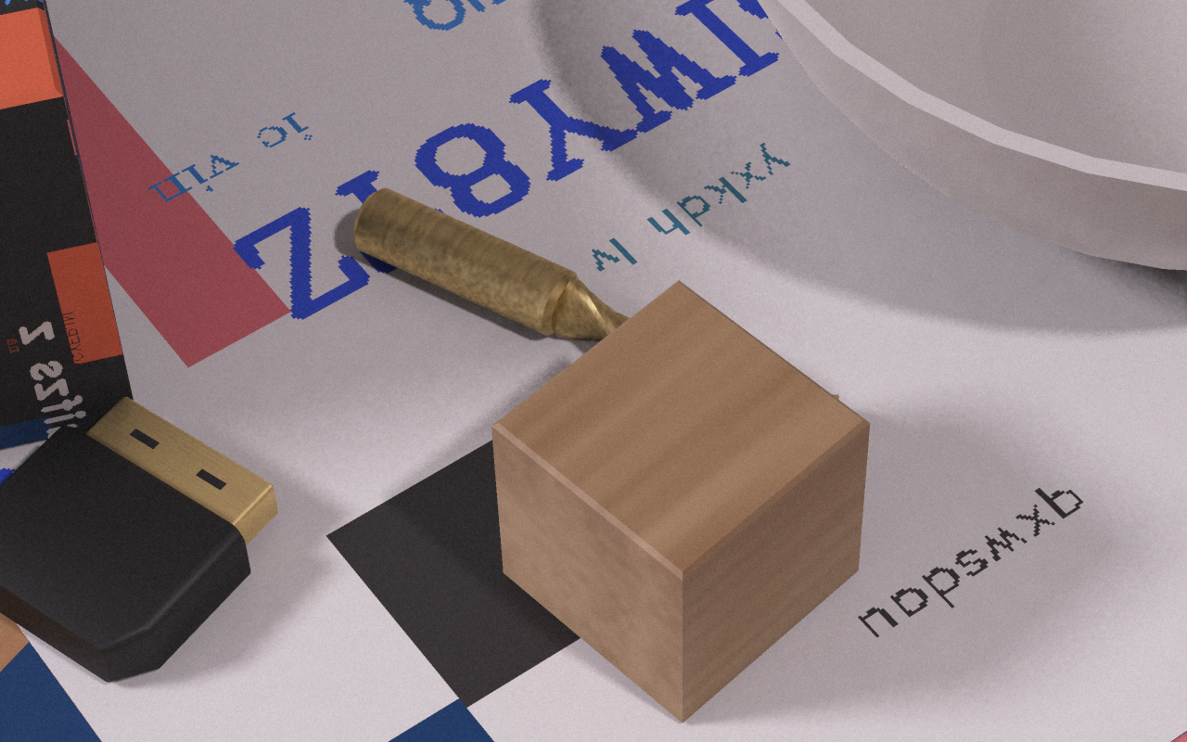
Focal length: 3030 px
Prompt: Compute the depth of the block seen at (681, 497) in camera coordinates.
Response: 38.8 cm

Prompt: Could you work out the distance between the block seen at (681, 497) and the spot at (765, 273)?
Response: 7.7 cm

Prompt: Looking at this photo, what's the depth of the plug seen at (125, 539)?
Response: 41.6 cm

Prompt: Give the depth of the spot at (765, 273) relative to the camera.
Response: 45.7 cm

Prompt: Along the viewing direction, how far away is the spot at (644, 616)?
Response: 39.6 cm

Prompt: What's the z-distance of the spot at (944, 433) from the camera?
Response: 43.7 cm

